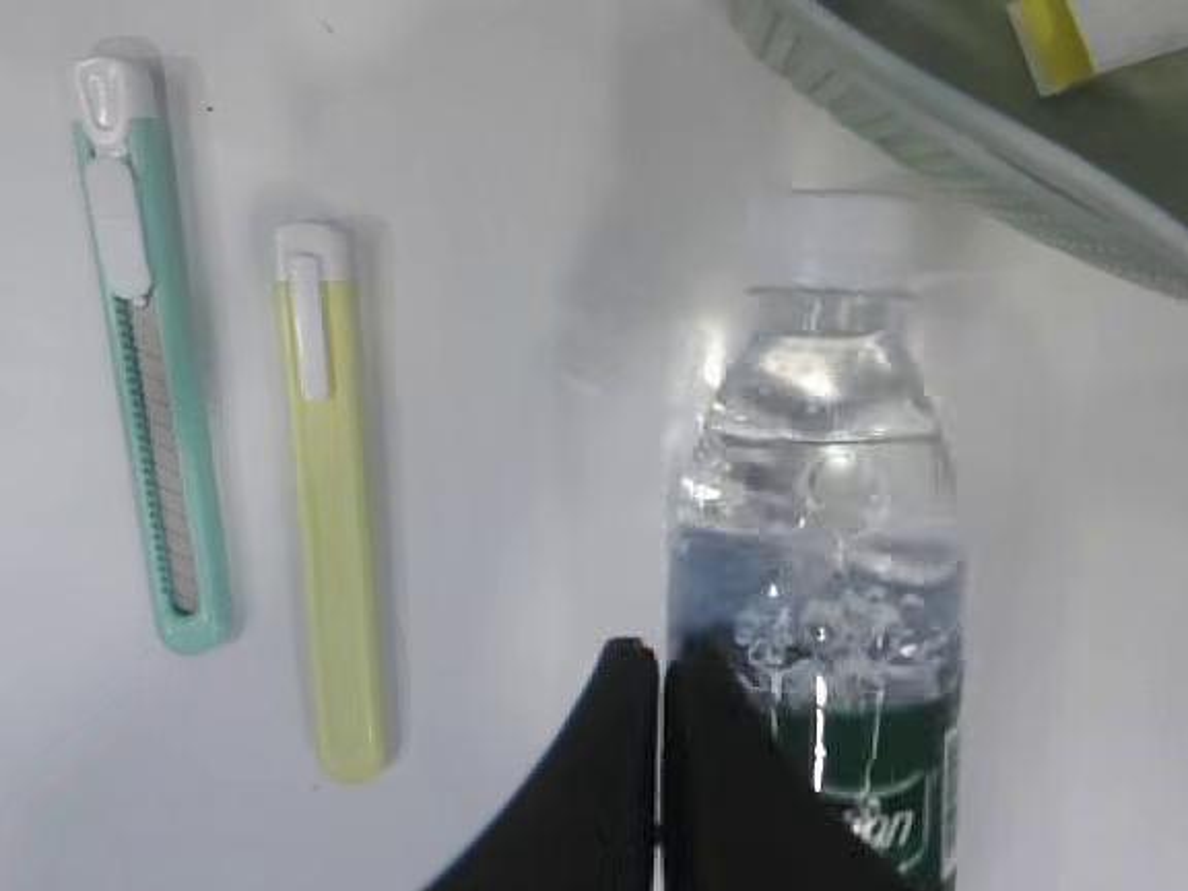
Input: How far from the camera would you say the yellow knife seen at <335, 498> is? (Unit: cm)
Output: 22.2 cm
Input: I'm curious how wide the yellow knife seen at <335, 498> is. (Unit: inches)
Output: 0.6 in
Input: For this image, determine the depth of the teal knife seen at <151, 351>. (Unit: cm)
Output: 21.5 cm
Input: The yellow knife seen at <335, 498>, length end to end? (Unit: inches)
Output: 5.0 in
